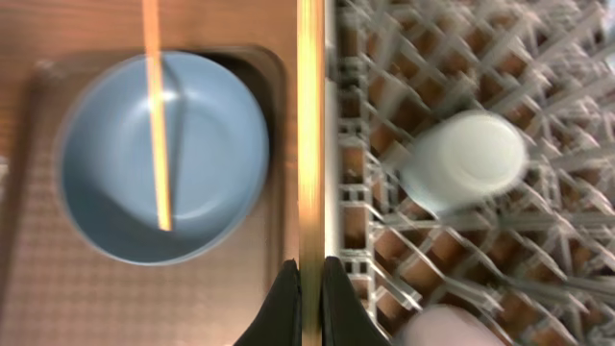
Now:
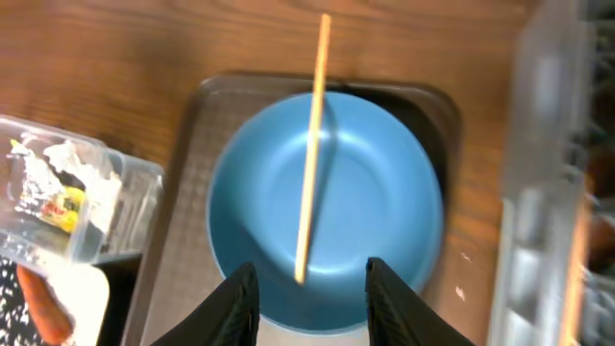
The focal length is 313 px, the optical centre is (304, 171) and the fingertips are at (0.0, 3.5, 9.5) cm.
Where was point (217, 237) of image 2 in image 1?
[79, 212]
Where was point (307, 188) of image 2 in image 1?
[158, 150]
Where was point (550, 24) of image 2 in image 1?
out of view
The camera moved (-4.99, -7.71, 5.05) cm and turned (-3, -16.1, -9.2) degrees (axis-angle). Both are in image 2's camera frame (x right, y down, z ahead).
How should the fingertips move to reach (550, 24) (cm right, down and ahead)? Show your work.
In image 1: out of view, so can't triangulate
Depth by eye ≈ 22.5 cm
Right of the camera ≈ 17.9 cm
Down from the camera ≈ -10.7 cm
From the fingertips = (right, down, depth) - fingertips = (17.9, -10.7, 22.5) - (0.0, 3.5, 9.5) = (17.9, -14.2, 13.0) cm
If I closed now, would that point be between the fingertips? no
